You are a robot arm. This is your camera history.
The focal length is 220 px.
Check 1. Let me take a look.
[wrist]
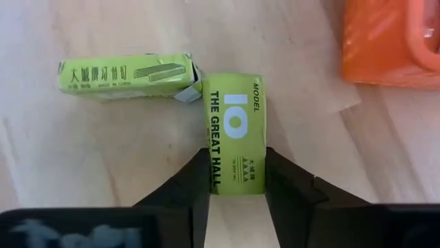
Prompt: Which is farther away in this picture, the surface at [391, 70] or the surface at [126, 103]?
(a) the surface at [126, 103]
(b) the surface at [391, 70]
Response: a

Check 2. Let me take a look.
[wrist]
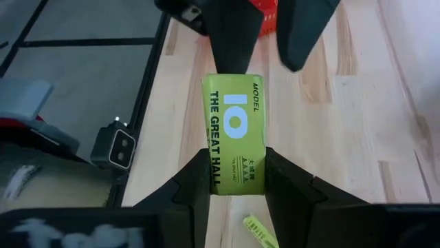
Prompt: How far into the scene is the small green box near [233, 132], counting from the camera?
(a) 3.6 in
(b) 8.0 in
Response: a

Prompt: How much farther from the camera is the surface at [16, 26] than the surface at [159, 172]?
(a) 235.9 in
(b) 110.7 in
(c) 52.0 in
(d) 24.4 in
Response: c

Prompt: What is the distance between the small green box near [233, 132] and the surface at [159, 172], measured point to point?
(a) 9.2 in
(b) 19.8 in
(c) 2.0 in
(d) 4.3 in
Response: a

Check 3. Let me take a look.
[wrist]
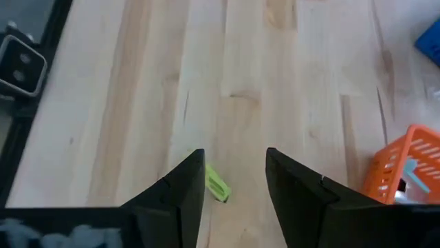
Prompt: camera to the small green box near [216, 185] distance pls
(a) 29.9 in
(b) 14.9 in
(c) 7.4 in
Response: c

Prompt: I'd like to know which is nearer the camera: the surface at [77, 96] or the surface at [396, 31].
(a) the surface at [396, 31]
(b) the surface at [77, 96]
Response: b

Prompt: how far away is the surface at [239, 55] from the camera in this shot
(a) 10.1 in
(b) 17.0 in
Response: a

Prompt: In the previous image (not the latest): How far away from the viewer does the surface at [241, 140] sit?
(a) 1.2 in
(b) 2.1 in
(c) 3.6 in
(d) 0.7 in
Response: c

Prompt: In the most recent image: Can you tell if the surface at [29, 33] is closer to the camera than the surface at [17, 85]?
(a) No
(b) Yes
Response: a

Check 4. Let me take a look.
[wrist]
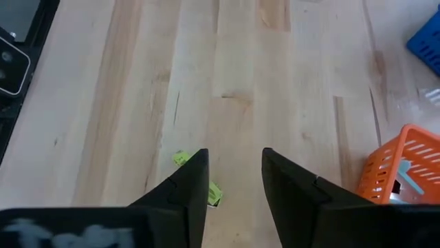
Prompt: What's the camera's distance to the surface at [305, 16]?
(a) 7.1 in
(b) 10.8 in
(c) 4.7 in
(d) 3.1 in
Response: b

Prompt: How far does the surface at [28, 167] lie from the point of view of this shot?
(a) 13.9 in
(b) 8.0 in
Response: b

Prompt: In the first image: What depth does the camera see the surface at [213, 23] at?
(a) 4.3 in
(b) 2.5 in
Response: a

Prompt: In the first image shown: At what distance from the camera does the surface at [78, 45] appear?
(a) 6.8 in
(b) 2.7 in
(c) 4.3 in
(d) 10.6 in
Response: c

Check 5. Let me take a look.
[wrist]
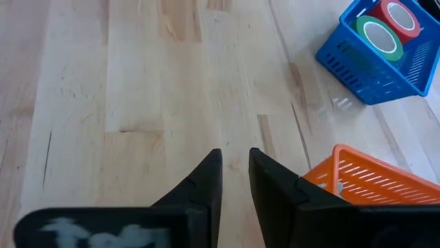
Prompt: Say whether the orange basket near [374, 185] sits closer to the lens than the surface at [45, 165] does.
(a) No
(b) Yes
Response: a

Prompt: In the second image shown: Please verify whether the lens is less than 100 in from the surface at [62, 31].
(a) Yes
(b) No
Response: a

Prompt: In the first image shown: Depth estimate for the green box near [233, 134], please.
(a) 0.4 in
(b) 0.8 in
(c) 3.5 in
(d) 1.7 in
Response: c

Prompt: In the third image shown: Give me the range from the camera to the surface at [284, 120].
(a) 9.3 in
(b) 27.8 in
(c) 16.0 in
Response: a

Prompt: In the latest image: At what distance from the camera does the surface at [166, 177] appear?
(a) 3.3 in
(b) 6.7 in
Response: b

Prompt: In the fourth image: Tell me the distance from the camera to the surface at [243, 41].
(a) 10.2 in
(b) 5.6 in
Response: a

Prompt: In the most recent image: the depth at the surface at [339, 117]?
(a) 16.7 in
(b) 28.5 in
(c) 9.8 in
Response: c

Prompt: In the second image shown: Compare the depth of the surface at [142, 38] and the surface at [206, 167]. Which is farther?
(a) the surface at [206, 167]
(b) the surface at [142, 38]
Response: b

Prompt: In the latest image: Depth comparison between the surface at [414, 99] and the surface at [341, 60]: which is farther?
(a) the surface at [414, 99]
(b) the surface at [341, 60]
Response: a

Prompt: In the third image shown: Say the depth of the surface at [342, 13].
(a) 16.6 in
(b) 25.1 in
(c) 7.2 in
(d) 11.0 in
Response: d

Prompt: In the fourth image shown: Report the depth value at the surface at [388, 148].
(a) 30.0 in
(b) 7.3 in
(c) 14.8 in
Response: b

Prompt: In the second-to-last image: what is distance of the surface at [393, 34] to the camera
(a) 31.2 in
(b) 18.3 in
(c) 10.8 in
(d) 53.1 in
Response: c

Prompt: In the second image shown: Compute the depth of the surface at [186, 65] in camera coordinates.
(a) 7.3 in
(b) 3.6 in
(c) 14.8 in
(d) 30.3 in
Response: c

